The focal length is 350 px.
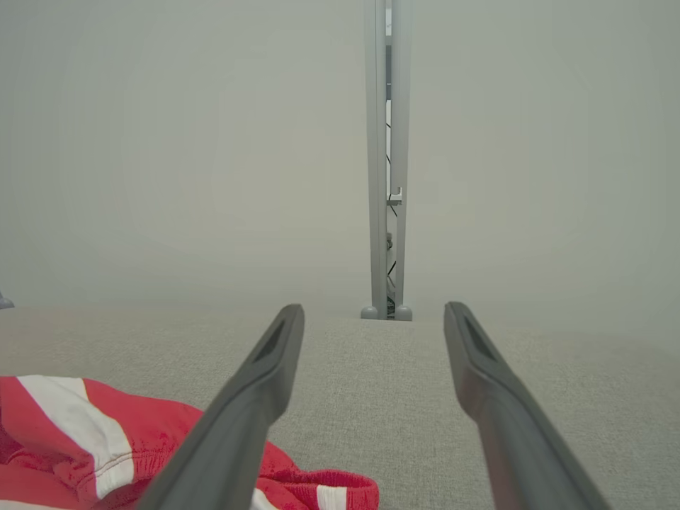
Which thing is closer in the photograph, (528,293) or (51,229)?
(528,293)

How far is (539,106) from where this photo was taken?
1.939 ft

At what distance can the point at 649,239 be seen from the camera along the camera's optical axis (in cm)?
61.5

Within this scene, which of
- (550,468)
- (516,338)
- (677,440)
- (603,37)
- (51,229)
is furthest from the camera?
(51,229)

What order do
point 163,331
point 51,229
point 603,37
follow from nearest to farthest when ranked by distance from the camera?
point 163,331
point 603,37
point 51,229

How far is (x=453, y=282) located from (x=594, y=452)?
0.50 m

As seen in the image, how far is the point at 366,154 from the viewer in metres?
0.68

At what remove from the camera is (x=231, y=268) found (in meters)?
0.80

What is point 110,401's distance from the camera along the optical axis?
243 millimetres

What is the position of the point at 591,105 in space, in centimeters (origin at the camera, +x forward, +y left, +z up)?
(57.2, -42.9, 25.6)

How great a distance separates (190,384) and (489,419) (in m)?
0.35

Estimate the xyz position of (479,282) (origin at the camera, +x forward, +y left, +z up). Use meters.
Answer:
(0.720, -0.296, -0.059)

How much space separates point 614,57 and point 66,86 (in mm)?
992

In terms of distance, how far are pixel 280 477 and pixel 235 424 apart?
0.19m

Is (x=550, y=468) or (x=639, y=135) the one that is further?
(x=639, y=135)

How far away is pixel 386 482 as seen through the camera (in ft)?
0.78

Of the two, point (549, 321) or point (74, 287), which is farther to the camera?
point (74, 287)

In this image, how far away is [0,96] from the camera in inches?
29.79

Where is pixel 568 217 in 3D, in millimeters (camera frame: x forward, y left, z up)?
(637, -437, 73)

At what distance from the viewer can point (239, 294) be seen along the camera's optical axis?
0.82 meters

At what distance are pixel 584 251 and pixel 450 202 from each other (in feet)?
0.93

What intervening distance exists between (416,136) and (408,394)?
0.49 meters

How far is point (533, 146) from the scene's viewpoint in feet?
2.01
